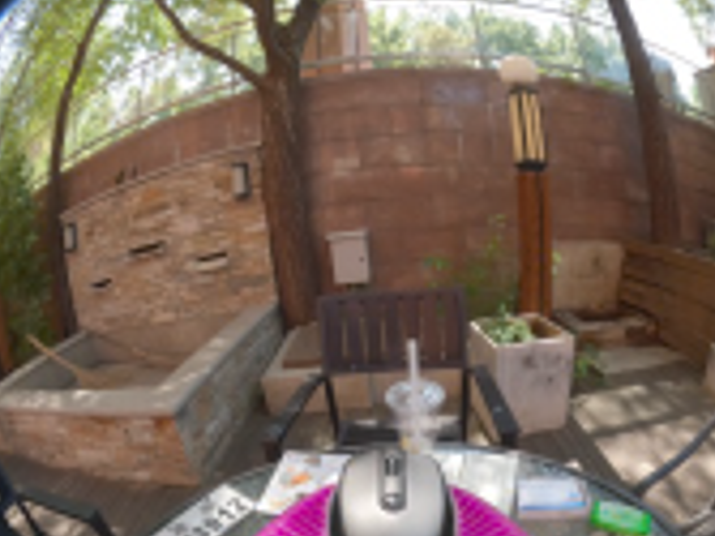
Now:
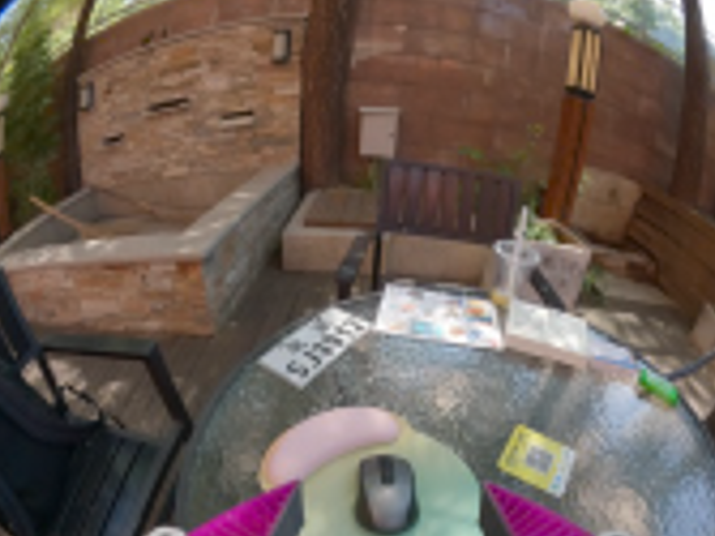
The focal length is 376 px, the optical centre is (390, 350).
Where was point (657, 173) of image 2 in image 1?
[636, 224]
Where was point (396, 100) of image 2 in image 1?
[361, 221]
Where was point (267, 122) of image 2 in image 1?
[240, 262]
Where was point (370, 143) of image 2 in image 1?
[343, 271]
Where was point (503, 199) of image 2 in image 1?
[448, 314]
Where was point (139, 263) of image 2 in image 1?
[119, 418]
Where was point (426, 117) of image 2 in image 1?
[394, 233]
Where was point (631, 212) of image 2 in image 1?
[619, 275]
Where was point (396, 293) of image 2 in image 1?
[292, 461]
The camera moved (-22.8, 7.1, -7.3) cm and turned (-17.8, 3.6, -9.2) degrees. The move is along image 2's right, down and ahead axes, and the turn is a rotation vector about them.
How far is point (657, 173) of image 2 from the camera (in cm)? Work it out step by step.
In image 1: (636, 224)
Lens distortion: too large to triangulate
Depth: about 291.7 cm
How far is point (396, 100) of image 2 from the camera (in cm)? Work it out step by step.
In image 1: (361, 221)
Lens distortion: too large to triangulate
Depth: about 276.4 cm
